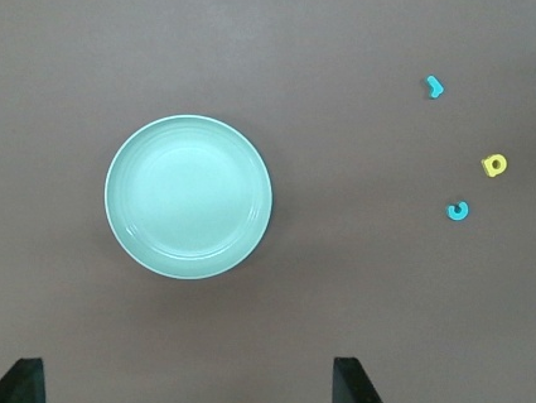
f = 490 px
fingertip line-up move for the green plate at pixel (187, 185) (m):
left: 0.031 / up: 0.022
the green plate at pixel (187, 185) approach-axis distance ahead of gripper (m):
0.435
